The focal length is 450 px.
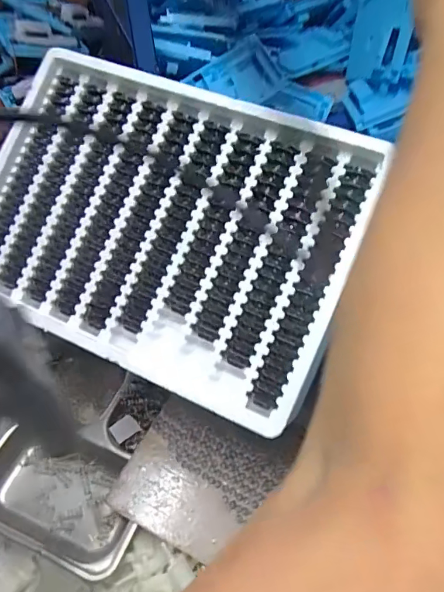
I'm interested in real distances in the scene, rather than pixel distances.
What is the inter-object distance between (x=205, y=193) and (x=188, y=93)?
0.093m

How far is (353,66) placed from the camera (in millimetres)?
853

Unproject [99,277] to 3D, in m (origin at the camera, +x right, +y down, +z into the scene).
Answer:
(-0.112, -0.017, 0.414)

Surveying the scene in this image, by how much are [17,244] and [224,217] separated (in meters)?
0.204

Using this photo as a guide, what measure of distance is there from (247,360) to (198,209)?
14.0 cm

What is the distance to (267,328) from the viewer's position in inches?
14.70

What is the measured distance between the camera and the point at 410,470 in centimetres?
9.7

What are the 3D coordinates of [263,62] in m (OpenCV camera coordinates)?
(0.058, -0.323, 0.640)

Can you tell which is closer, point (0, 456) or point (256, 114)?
point (256, 114)

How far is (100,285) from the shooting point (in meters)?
0.411

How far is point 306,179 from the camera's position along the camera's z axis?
0.389 meters

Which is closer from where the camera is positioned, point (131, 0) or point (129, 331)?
point (129, 331)

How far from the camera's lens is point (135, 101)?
0.429 meters

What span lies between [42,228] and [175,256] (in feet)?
0.443

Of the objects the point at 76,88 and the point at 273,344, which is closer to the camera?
the point at 273,344

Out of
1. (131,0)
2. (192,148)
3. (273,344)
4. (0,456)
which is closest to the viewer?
(273,344)

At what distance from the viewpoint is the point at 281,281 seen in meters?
0.378

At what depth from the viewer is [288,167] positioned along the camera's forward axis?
0.393 m

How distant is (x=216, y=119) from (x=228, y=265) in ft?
0.437

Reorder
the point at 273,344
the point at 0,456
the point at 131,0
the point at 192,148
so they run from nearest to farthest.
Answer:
1. the point at 273,344
2. the point at 192,148
3. the point at 0,456
4. the point at 131,0

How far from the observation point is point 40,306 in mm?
421

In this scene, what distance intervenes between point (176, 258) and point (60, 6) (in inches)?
26.67

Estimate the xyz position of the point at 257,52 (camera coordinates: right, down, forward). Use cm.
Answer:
(4.9, -33.3, 63.3)
